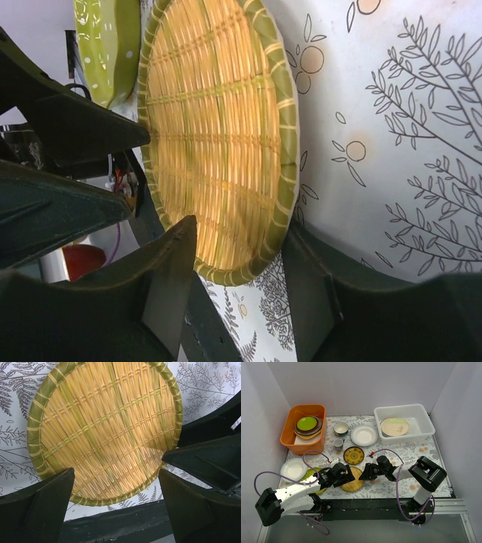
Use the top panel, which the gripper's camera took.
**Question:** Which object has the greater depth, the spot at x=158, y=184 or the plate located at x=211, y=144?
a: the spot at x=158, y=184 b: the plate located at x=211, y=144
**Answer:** a

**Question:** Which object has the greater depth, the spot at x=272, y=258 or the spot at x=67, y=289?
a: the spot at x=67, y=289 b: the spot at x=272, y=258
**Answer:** b

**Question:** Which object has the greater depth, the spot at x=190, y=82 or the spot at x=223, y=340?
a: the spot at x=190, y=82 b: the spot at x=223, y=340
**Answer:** b

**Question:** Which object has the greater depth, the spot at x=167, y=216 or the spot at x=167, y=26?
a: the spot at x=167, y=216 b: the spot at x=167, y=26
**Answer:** a

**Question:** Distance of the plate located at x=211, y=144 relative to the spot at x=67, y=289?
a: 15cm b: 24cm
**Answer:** a

